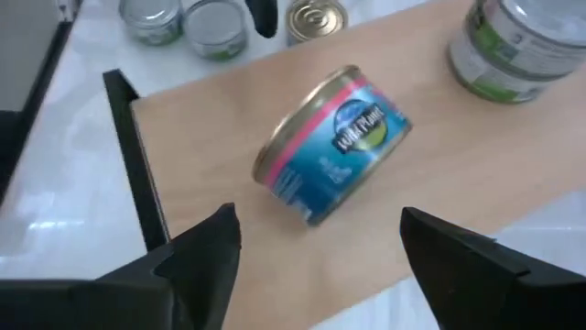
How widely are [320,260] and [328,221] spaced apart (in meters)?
0.026

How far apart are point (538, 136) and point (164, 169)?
280 millimetres

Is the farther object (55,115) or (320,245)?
(55,115)

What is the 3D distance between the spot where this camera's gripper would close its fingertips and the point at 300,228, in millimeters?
87

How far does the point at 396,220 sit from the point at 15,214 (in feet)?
1.443

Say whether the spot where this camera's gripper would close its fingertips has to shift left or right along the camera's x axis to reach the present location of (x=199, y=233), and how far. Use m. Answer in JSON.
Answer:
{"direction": "left", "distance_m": 0.037}

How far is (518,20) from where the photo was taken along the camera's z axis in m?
0.175

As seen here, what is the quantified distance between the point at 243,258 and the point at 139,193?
2.88 inches

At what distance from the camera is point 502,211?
19.9cm

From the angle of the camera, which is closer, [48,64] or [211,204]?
[211,204]

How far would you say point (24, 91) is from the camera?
40.2 centimetres

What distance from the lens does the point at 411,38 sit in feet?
0.843

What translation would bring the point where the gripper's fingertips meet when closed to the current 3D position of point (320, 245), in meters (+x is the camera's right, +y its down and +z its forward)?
(0.003, 0.031, 0.080)

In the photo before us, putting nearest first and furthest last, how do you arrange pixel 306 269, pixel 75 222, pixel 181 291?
pixel 181 291
pixel 306 269
pixel 75 222

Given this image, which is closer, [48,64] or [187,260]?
[187,260]

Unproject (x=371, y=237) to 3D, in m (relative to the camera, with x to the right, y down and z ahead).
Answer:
(0.047, 0.046, 0.191)

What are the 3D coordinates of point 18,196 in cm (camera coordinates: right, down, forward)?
(-34.7, 3.6, 36.2)

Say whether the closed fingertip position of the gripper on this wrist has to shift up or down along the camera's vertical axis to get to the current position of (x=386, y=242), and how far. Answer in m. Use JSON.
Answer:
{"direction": "down", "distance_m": 0.030}

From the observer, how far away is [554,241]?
1.087 feet

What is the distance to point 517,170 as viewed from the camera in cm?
21.1

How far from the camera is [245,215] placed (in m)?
0.197

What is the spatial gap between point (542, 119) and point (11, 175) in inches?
22.53

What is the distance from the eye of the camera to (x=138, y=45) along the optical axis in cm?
43.6

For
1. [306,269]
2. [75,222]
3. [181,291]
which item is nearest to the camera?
[181,291]

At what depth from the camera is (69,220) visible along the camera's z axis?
1.155 ft

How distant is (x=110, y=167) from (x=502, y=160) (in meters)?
0.424

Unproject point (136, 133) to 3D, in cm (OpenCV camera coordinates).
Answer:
(-11.4, -2.4, 20.6)
